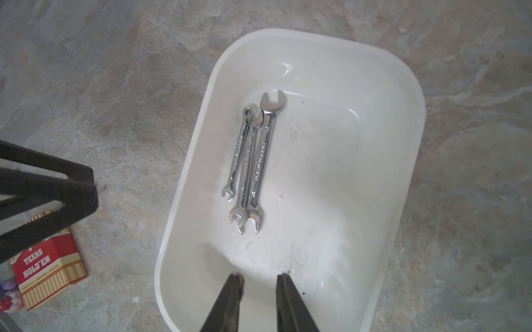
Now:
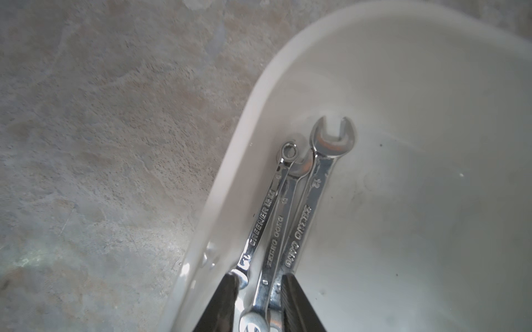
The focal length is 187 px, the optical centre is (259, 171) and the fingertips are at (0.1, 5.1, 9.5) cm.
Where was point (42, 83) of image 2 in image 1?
[116, 103]
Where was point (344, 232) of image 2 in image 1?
[289, 156]
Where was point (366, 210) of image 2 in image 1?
[300, 141]
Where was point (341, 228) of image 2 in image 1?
[287, 154]
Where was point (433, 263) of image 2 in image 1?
[346, 167]
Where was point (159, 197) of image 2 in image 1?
[180, 154]
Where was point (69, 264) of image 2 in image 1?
[131, 202]
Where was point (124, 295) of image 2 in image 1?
[162, 218]
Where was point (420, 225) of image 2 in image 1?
[334, 145]
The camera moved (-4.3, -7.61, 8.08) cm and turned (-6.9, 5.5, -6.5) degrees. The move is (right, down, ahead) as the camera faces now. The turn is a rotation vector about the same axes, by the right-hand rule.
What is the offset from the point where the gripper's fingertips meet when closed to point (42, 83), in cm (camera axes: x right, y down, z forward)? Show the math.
Match in image 1: (116, 103)
Lens distortion: small
Corrected for the turn = (116, 103) rotated by (6.9, -5.5, 6.5) degrees = (86, 49)
Parallax in x = 86 - 42 = 44 px
Pixels from centre = 86 - 259 = -173 px
Depth = (focal length × move right - pixels from centre × move ahead) / parallax = (187 × (-4.3) - (-173) × 8.08) / 44 = (-804.1 - (-1397.84)) / 44 = 593.74 / 44 = 13.5 cm
Right of the camera ≈ -15.7 cm
Down from the camera ≈ -6.1 cm
From the fingertips = (right, down, depth) - fingertips = (-15.7, -6.1, 13.5) - (0.1, 5.1, 9.5) = (-15.8, -11.2, 4.0) cm
Between the fingers? no
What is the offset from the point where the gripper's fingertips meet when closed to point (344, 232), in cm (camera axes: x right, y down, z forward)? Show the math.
Match in image 1: (289, 156)
Lens distortion: small
Corrected for the turn = (289, 156) rotated by (6.9, -5.5, 6.5) degrees = (274, 136)
Parallax in y = 136 - 232 = -96 px
Pixels from centre = 136 - 171 = -35 px
Depth = (focal length × move down - pixels from centre × move ahead) / parallax = (187 × (-7.61) - (-35) × 8.08) / (-96) = (-1423.07 - (-282.8)) / (-96) = -1140.27 / (-96) = 11.9 cm
Right of the camera ≈ 5.4 cm
Down from the camera ≈ 3.6 cm
From the fingertips = (right, down, depth) - fingertips = (5.4, 3.6, 11.9) - (0.1, 5.1, 9.5) = (5.3, -1.5, 2.4) cm
Between the fingers? no
